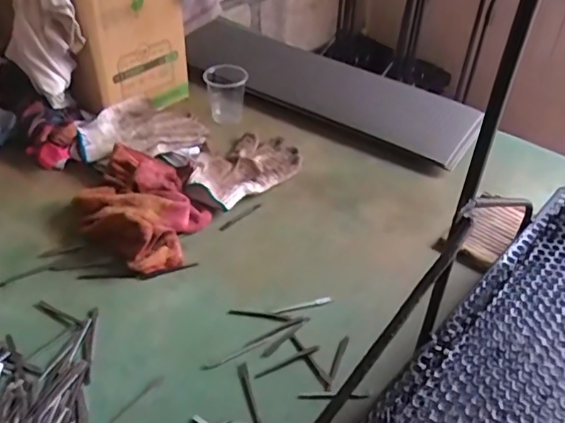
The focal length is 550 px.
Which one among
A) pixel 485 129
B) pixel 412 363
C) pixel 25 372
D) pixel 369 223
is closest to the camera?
pixel 412 363

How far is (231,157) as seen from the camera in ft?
2.608

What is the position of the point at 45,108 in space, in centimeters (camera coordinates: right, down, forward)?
(-34.7, -15.1, 80.1)

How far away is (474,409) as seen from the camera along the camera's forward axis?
0.432m

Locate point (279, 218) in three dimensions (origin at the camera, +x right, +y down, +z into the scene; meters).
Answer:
(-0.004, 0.010, 0.722)

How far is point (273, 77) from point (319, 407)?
756mm

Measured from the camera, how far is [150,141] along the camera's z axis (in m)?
0.803

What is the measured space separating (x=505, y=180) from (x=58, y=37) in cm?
65.7

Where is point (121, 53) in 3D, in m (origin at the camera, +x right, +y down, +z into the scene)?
(-0.234, -0.230, 0.796)

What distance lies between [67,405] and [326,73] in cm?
73.3

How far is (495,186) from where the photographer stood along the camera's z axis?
792mm

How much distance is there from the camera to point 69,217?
67.6cm

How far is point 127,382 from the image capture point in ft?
1.714

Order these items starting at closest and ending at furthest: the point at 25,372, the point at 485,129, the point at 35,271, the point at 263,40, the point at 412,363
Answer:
the point at 412,363 < the point at 25,372 < the point at 35,271 < the point at 485,129 < the point at 263,40

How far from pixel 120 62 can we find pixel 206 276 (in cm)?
36.8

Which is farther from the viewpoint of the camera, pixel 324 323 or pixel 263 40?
pixel 263 40

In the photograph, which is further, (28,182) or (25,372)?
(28,182)

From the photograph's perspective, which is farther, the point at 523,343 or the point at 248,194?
the point at 248,194

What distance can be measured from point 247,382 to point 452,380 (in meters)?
0.189

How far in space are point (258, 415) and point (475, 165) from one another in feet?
1.635

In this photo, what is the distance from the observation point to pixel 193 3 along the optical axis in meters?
0.864

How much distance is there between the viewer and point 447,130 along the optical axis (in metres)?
1.007

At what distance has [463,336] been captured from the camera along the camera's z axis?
480 mm
